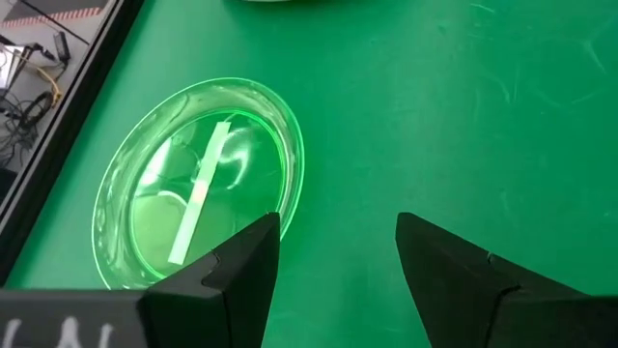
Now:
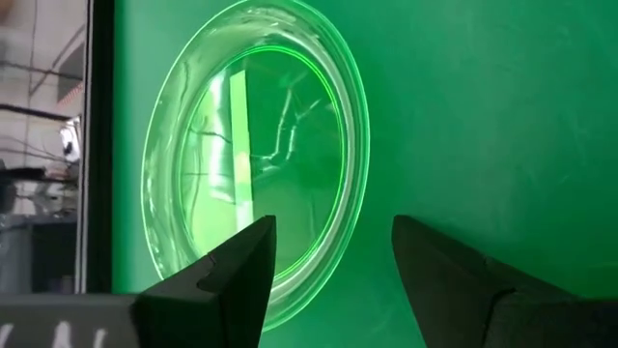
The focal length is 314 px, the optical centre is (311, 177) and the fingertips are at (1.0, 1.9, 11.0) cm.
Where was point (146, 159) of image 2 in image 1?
[120, 152]
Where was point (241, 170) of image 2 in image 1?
[198, 191]
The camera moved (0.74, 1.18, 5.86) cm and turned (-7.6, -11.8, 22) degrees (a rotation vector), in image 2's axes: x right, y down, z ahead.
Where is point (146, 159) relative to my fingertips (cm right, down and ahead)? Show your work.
Match in image 1: (120, 152)
Lens distortion: small
With the camera's turn undone = (120, 152) rotated by (7.6, 11.8, -22) degrees = (194, 171)
Parallax in x = 194 - 146 = 48 px
Pixels from centre = 194 - 311 = -117 px
Depth = (focal length * move right - pixels from centre * move ahead) / parallax = (314 * 0.74 - (-117) * 5.86) / 48 = (232.36 - (-685.62)) / 48 = 917.98 / 48 = 19.1 cm
Right of the camera = (x - centre x) * depth / focal length = (146 - 311) * 19.1 / 314 = -10.0 cm
Down from the camera = (y - centre y) * depth / focal length = (159 - 177) * 19.1 / 314 = -1.1 cm
From the fingertips = (right, down, depth) - fingertips = (-10.0, -1.1, 19.1) - (1.0, 1.9, 11.0) = (-11.0, -3.0, 8.1) cm
Between the fingers? no
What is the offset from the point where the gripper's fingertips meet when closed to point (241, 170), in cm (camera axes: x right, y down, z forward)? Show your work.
Match in image 1: (198, 191)
Lens distortion: small
With the camera's turn undone = (198, 191) rotated by (7.6, 11.8, -22) degrees = (271, 178)
Parallax in x = 271 - 241 = 30 px
Pixels from centre = 271 - 311 = -40 px
Depth = (focal length * move right - pixels from centre * move ahead) / parallax = (314 * 0.74 - (-40) * 5.86) / 30 = (232.36 - (-234.4)) / 30 = 466.76 / 30 = 15.6 cm
Right of the camera = (x - centre x) * depth / focal length = (241 - 311) * 15.6 / 314 = -3.5 cm
Down from the camera = (y - centre y) * depth / focal length = (170 - 177) * 15.6 / 314 = -0.3 cm
From the fingertips = (right, down, depth) - fingertips = (-3.5, -0.3, 15.6) - (1.0, 1.9, 11.0) = (-4.5, -2.2, 4.6) cm
Between the fingers? no
